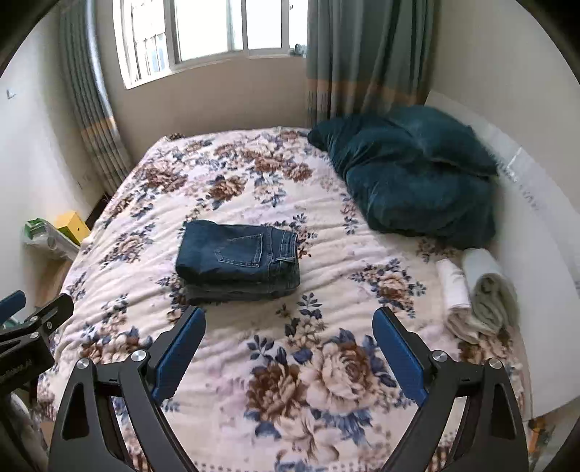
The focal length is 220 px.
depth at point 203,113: 130.2 cm
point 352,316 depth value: 54.8 cm
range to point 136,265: 62.1 cm
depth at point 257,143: 110.8 cm
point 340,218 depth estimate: 76.9 cm
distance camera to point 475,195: 58.4 cm
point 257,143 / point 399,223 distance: 84.4 cm
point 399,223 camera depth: 67.3 cm
